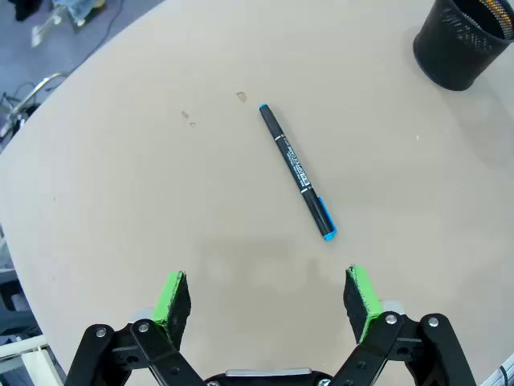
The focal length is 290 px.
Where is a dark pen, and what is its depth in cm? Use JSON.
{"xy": [296, 170], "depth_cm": 24.2}
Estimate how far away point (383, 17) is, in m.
0.254
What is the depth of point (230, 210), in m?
0.255
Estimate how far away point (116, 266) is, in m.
0.267
